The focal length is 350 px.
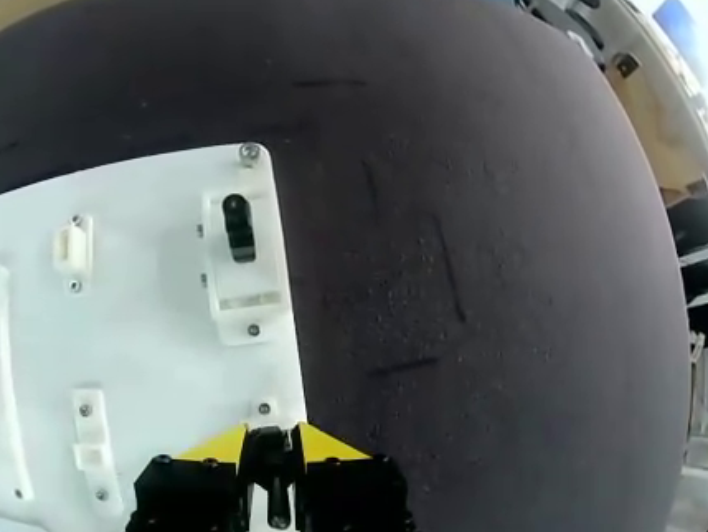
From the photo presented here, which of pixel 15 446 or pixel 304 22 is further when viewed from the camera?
pixel 304 22

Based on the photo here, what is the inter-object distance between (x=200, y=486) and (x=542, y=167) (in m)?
0.262

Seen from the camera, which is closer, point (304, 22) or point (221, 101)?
point (221, 101)

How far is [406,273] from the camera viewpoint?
6.59 inches

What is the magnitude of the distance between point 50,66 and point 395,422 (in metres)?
0.313

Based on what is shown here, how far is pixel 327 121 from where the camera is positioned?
0.585 feet

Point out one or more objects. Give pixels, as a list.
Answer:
- small dark plug [276,498]

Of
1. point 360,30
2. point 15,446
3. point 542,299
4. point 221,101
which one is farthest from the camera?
point 360,30

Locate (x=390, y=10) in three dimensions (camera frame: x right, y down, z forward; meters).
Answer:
(0.040, -0.206, 0.227)

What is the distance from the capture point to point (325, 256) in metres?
0.158

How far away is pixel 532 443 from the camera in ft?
0.547

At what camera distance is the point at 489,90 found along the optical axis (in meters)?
0.227

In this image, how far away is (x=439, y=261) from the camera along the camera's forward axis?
174 mm

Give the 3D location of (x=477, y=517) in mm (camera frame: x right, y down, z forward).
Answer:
(77, 134, 148)

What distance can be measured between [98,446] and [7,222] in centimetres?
12.6

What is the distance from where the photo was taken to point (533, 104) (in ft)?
0.788

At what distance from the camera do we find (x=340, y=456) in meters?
0.082

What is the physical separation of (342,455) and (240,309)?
6.2cm
